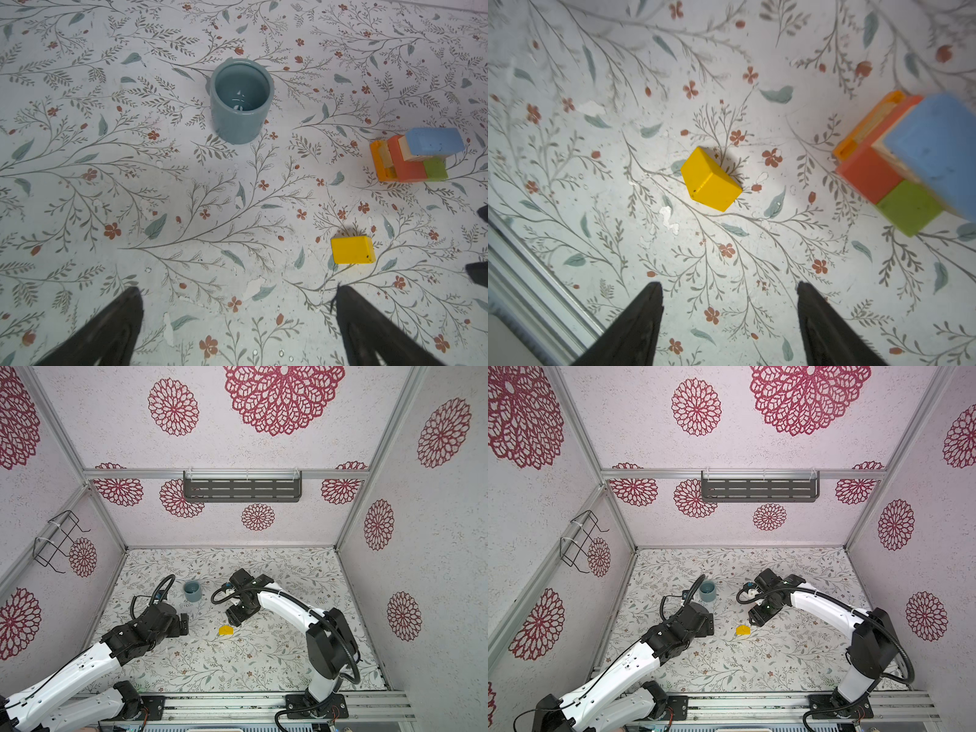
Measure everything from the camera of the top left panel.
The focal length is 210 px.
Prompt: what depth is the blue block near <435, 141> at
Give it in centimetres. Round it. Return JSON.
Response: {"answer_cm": 25}

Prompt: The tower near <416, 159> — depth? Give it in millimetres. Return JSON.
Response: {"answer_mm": 266}

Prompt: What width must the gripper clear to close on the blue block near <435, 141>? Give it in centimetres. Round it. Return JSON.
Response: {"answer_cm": 3}

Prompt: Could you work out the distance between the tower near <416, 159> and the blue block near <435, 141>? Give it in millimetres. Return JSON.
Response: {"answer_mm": 27}

